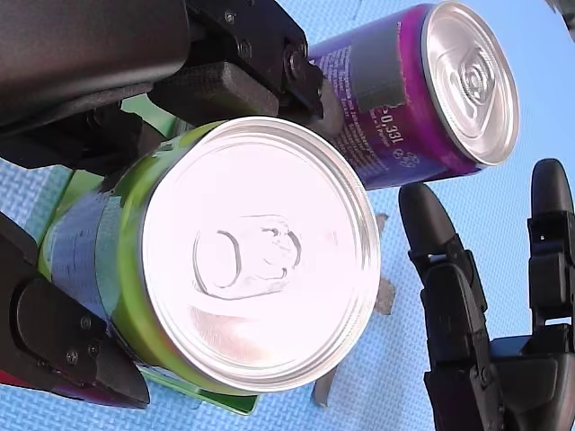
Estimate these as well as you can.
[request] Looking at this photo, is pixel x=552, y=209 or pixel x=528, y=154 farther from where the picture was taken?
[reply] pixel x=528, y=154
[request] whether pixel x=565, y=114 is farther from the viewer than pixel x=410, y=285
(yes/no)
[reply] yes
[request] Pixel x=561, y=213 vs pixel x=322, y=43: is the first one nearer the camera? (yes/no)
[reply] no
